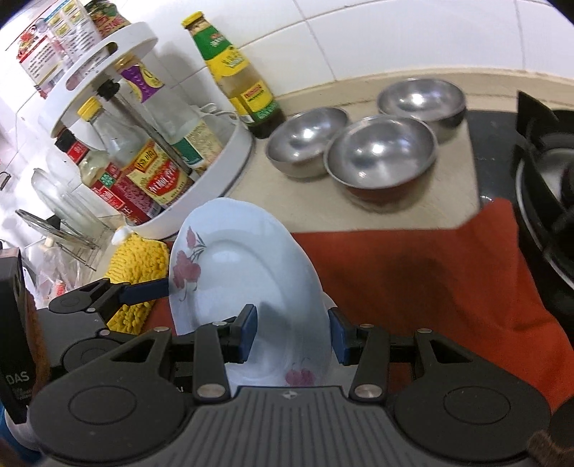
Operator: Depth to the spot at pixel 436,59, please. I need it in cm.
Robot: 27.9 centimeters
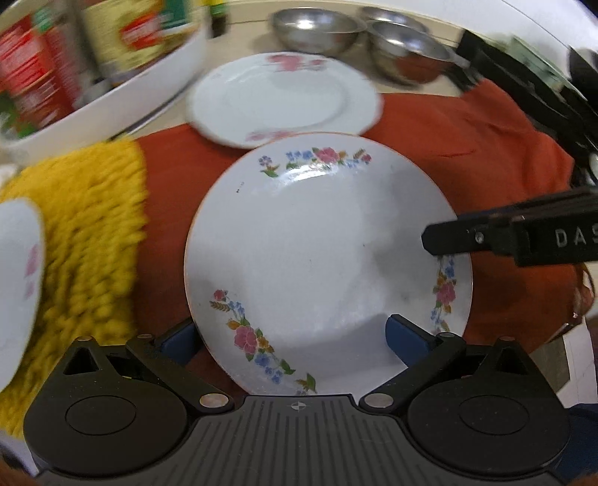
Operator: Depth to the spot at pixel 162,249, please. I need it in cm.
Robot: 16.8 centimeters
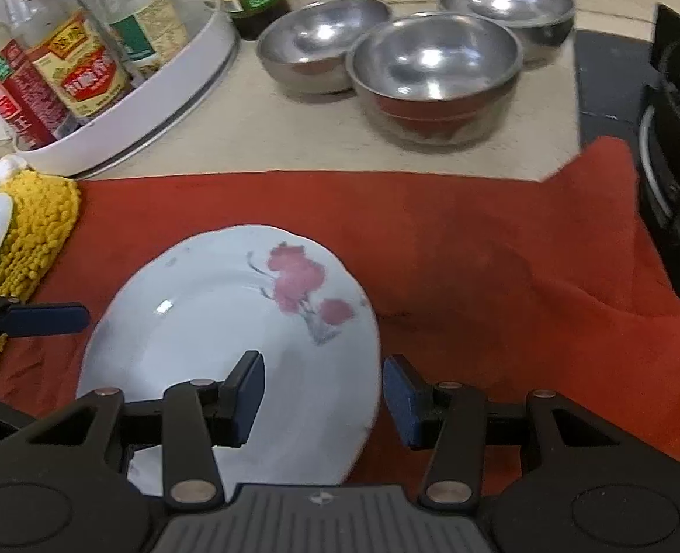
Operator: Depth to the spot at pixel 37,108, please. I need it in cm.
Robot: 32.5 centimeters
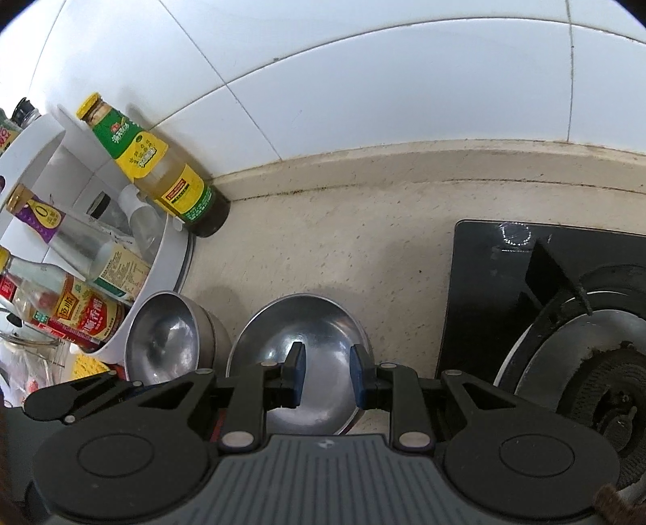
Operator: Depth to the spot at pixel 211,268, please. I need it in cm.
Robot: 37.7 centimeters
